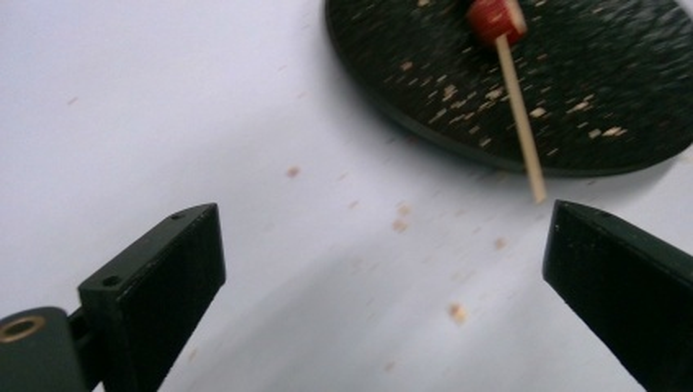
**What distance separates the spot at pixel (406, 105) from the camera? (Unit: meters)**
0.162

**From the camera, how far is the spot at pixel (30, 44)? (Unit: meters)**
0.199

**From where this photo was taken, how far away is the spot at pixel (497, 206)? (Unit: meters)**
0.161

**What's the z-distance of the spot at pixel (639, 18) from the camera? (Unit: meters)**
0.208

**The spot at pixel (563, 31) closer than 0.5 meters to the lens?**
yes

**I'd like the distance from the camera to the spot at pixel (285, 257). (Unit: meters)**
0.146

**What depth would a depth sensor at the camera report for the spot at pixel (178, 177)? (Unit: meters)**
0.162

**How far off is the spot at pixel (497, 206) from the spot at pixel (639, 18)? (Unit: meters)**
0.158

